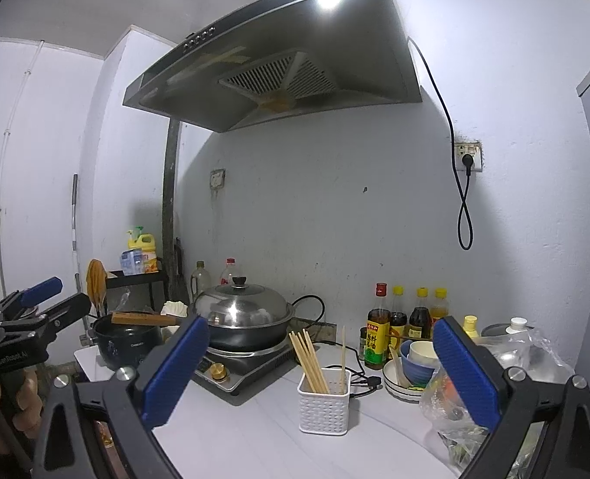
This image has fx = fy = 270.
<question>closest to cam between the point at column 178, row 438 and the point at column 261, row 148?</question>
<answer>The point at column 178, row 438.</answer>
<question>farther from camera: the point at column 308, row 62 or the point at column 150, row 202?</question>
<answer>The point at column 150, row 202.</answer>
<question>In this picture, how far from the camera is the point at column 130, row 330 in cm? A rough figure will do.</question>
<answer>76 cm.</answer>
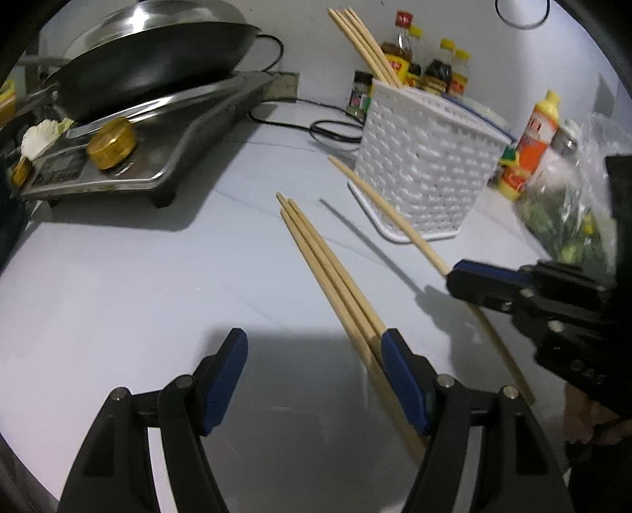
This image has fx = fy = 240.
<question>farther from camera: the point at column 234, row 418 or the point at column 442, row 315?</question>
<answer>The point at column 442, row 315.</answer>
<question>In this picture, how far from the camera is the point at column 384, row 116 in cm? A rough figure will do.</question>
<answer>16 cm.</answer>
